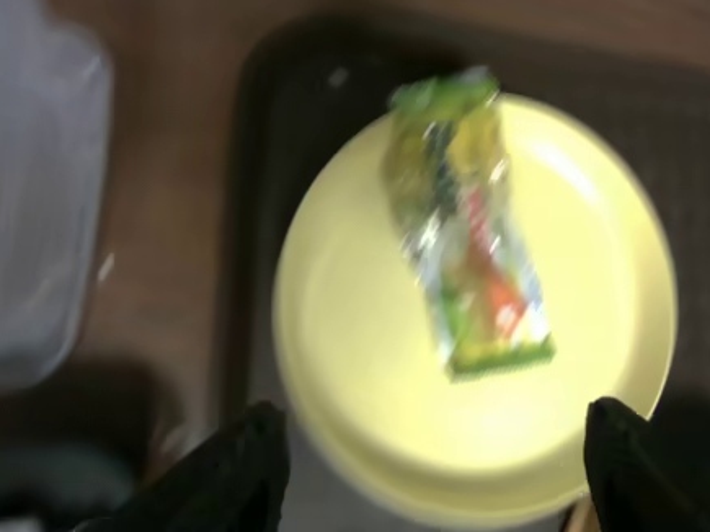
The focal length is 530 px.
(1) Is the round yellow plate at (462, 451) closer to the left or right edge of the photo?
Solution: Right.
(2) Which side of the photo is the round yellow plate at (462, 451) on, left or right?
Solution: Right.
